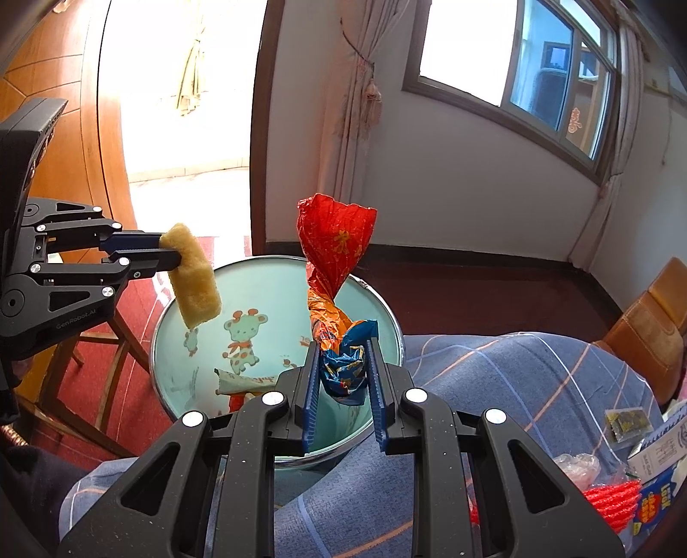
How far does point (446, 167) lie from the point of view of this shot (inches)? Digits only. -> 43.1
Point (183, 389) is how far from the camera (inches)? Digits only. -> 8.3
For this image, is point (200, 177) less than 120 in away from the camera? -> yes
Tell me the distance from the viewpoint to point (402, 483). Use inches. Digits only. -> 4.8
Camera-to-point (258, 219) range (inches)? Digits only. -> 44.1
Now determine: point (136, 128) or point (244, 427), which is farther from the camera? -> point (136, 128)
